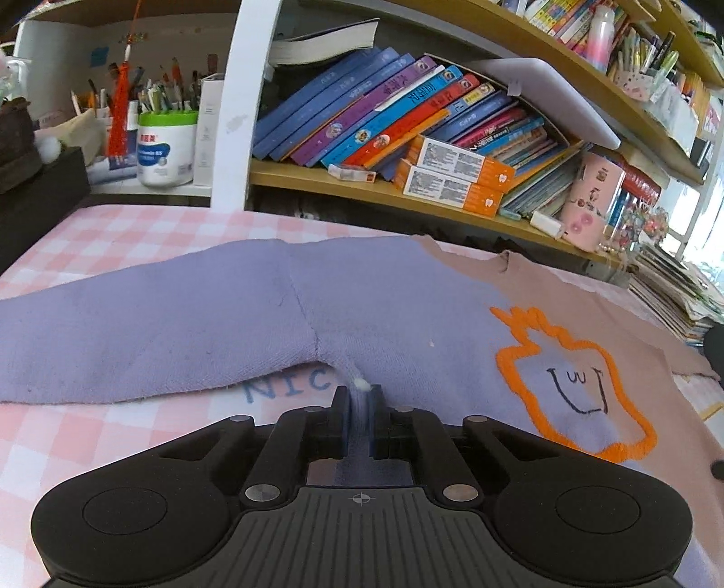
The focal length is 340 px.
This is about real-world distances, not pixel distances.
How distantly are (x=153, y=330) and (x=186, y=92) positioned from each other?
0.47 meters

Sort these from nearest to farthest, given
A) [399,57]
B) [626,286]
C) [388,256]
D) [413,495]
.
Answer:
[413,495] → [388,256] → [399,57] → [626,286]

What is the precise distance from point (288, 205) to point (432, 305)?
9.82 inches

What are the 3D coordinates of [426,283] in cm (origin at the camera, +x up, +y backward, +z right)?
(2.5, -28.4, 5.4)

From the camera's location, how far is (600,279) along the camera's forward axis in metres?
0.53

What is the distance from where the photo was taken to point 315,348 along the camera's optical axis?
18.2 centimetres

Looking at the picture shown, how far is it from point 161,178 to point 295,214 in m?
0.19

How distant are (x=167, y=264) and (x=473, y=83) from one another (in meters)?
0.44

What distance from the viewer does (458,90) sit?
1.252ft

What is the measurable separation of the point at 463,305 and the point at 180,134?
38.2 cm

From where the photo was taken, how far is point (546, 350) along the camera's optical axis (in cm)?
24.5

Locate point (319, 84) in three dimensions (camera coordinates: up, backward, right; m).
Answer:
(0.290, -0.357, -0.054)

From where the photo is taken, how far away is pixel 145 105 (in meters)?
0.36

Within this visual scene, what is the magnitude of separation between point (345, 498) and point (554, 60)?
56.5 centimetres

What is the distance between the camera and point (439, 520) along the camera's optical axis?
53 mm

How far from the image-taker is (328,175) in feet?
1.31

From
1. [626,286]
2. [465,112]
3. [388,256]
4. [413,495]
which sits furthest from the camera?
[626,286]

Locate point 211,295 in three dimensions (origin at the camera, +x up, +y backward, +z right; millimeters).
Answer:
(11, -195, -93)

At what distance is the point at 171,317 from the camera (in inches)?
6.76

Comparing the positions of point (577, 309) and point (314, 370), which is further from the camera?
point (577, 309)

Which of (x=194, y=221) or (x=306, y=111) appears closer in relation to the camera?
(x=194, y=221)

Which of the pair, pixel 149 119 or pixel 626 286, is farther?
pixel 626 286

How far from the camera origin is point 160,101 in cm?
36.1
